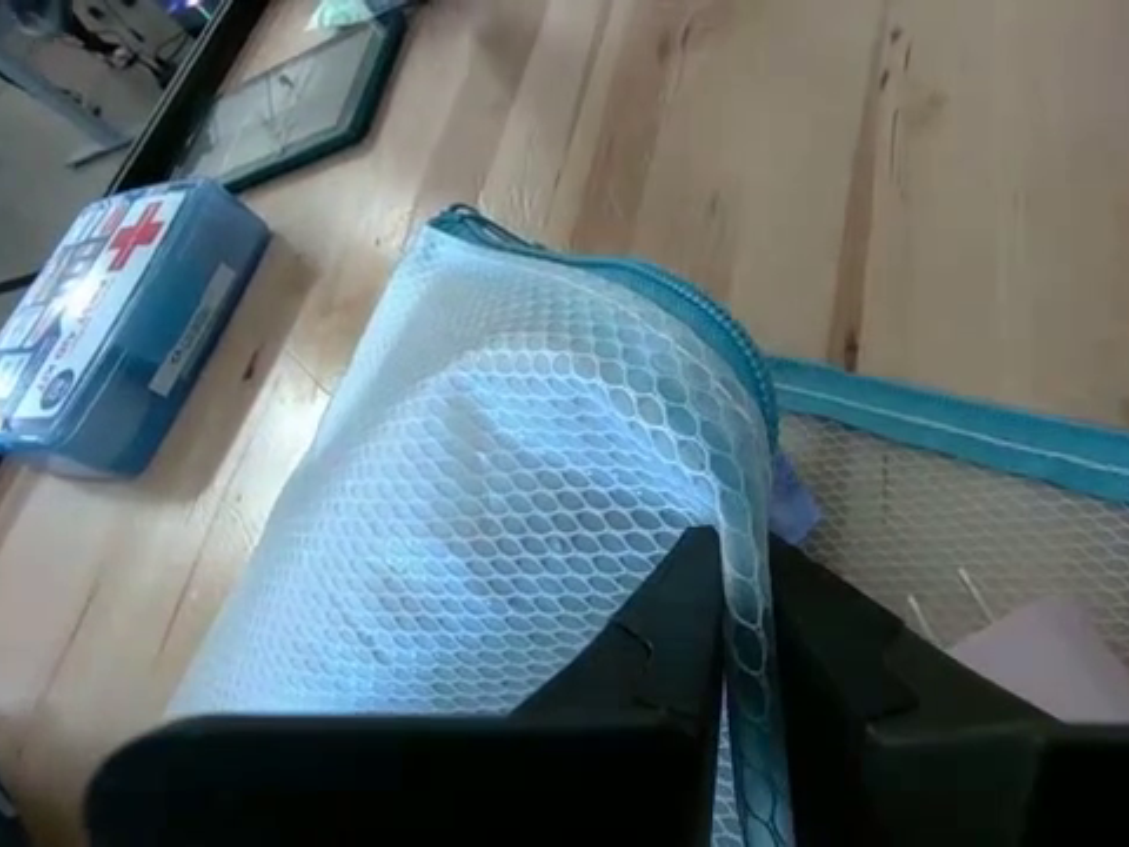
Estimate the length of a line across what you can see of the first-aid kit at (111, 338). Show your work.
True span ≈ 15.8 cm
Edge pixels: (33, 459), (213, 183)
Apparent span = √((213 - 33)² + (459 - 183)²) = 330 px
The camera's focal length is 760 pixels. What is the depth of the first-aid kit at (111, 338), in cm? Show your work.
Depth = focal length × true span / apparent span = 760 × 15.8 / 330 = 36.4 cm
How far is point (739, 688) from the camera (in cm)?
8.8
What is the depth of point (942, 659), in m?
0.067
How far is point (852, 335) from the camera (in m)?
0.225
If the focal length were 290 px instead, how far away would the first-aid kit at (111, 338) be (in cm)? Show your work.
Depth = focal length × true span / apparent span = 290 × 15.8 / 330 = 13.9 cm
